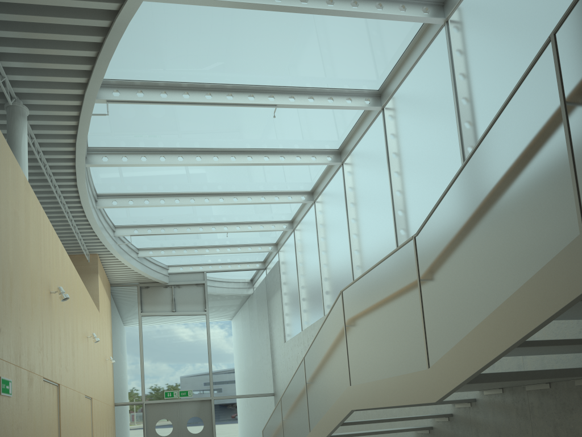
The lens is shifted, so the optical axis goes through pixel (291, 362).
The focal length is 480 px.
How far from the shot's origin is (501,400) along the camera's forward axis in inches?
199

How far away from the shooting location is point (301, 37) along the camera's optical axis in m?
5.96

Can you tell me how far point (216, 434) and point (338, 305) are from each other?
1007 cm

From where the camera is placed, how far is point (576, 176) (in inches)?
87.5

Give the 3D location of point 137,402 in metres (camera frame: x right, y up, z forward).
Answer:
(-4.44, -1.12, 13.99)

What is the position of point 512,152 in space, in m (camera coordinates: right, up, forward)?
(1.19, 1.14, 2.60)

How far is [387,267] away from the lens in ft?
13.3

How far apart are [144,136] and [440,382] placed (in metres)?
6.56

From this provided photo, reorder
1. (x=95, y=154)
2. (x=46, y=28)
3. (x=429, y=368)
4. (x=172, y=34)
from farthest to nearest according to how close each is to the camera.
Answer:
(x=95, y=154) → (x=172, y=34) → (x=46, y=28) → (x=429, y=368)

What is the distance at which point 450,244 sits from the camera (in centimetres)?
318

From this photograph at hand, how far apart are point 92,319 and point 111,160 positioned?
3323mm

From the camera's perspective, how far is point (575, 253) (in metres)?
2.22

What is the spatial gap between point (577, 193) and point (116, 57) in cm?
579

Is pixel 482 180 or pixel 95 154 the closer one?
pixel 482 180

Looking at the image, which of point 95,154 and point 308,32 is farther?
point 95,154

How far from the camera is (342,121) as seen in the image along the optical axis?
7972 millimetres

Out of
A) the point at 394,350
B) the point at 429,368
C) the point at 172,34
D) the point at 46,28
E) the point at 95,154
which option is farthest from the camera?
the point at 95,154

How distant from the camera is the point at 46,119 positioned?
6.10 metres

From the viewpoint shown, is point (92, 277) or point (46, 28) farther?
point (92, 277)

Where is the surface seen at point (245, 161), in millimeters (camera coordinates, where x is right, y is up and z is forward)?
(-805, 3537, 8492)

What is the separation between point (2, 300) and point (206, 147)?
5212 mm

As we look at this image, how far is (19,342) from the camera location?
457cm

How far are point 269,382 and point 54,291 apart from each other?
9.44 m
